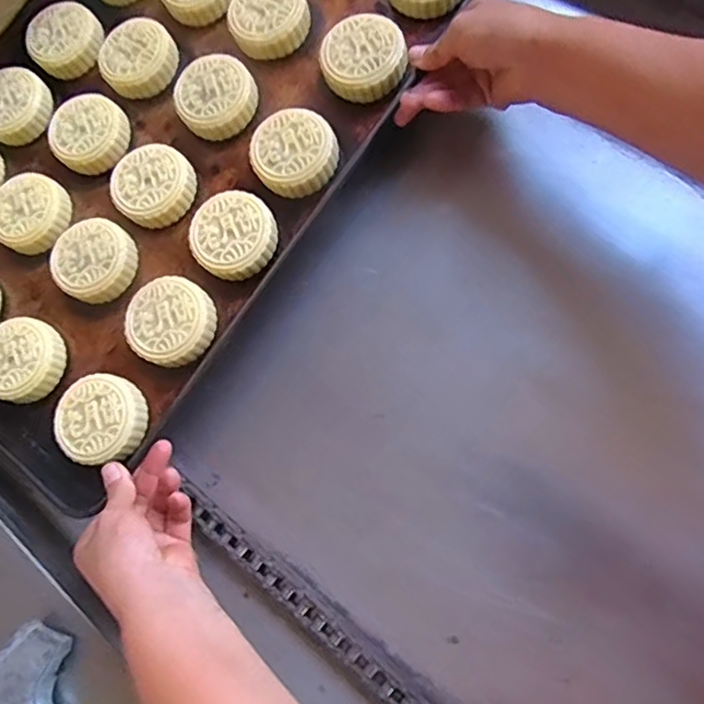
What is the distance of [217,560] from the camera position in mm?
467

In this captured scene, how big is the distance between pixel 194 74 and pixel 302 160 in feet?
0.456

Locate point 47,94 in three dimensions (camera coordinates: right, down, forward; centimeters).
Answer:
(-29.6, -25.0, 58.9)

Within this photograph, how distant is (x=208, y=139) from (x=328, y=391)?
252 millimetres

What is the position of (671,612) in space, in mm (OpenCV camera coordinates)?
(211, 172, 401)

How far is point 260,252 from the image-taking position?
489 mm

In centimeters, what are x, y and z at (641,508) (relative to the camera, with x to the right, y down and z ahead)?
(19.9, 10.8, 41.8)

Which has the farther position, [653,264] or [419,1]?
[419,1]

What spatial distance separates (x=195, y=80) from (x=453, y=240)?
268mm

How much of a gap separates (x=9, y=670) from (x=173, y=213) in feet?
1.200

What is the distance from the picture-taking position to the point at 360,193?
1.716 ft

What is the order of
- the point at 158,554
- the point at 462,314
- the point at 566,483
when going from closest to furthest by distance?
the point at 158,554 < the point at 566,483 < the point at 462,314

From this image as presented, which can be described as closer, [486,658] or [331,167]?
[486,658]

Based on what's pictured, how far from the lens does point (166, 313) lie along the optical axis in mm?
487

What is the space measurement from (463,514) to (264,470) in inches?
6.31

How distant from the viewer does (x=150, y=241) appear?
0.538m

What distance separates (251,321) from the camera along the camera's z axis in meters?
0.518

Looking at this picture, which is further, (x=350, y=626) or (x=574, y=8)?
(x=574, y=8)

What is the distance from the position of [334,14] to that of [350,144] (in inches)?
5.02

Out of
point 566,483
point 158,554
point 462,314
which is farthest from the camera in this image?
point 462,314

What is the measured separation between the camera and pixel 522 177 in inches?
19.23

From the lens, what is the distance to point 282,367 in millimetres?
507

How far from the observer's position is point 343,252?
0.519m
